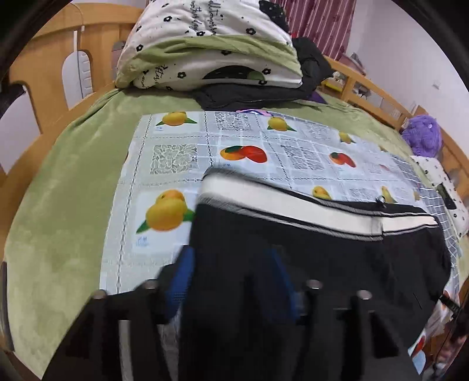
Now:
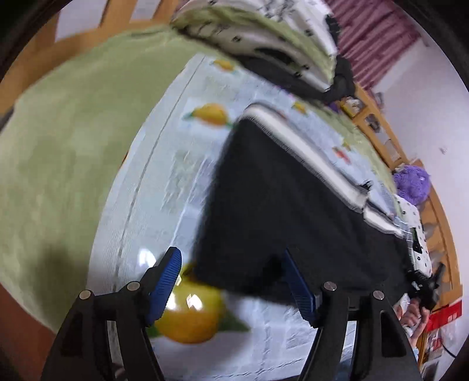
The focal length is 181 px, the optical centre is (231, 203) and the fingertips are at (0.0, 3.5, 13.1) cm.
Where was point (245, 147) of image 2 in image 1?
[210, 242]
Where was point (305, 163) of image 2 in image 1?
[290, 221]
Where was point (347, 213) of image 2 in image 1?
[362, 246]
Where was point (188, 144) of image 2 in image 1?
[148, 270]
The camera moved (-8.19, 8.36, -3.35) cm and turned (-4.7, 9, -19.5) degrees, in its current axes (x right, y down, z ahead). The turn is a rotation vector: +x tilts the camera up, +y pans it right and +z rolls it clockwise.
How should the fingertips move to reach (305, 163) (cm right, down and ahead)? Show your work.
Same point in image 1: (290, 221)
Lens distortion: too large to triangulate
Depth by eye ~ 26.5 cm
Right of the camera ~ 11.7 cm
Down from the camera ~ -6.4 cm
From the fingertips = (right, down, depth) - fingertips = (11.7, -6.4, 26.5) - (0.0, 3.5, 13.1) = (11.7, -9.9, 13.4) cm
Would closing now pinch that exact spot? no
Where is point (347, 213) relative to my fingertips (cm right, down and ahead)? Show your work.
Same point in image 1: (362, 246)
Lens distortion: too large to triangulate
Depth by eye ~ 27.1 cm
Right of the camera ~ 20.3 cm
Down from the camera ~ 1.8 cm
From the fingertips = (right, down, depth) - fingertips = (20.3, 1.8, 27.1) - (0.0, 3.5, 13.1) = (20.3, -1.7, 14.0) cm
Would closing now pinch that exact spot? no
